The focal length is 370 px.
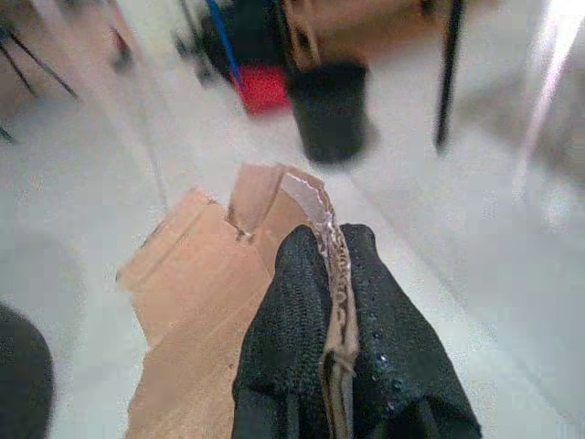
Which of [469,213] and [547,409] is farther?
[469,213]

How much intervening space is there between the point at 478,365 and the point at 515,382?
64 millimetres

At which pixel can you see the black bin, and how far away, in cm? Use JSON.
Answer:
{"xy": [329, 111], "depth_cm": 99.3}

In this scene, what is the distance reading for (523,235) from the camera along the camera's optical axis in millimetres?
874

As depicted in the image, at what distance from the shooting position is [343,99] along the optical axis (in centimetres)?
97.4

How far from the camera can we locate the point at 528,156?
1.00m

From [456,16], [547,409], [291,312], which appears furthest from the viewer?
[456,16]

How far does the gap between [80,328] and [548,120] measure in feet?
4.65

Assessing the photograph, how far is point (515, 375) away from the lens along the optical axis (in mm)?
681

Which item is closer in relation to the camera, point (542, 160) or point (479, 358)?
point (479, 358)

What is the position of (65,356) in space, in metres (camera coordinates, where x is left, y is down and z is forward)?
(0.567, 0.342, 0.916)

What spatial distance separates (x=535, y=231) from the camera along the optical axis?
2.872ft

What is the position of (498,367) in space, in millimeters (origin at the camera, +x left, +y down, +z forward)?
(-387, 281, 696)

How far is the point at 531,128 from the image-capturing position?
1.07 meters

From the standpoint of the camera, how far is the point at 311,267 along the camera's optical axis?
0.07 meters

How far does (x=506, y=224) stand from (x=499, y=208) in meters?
0.05

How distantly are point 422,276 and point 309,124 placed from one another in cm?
51.4

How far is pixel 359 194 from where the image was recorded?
1041 millimetres
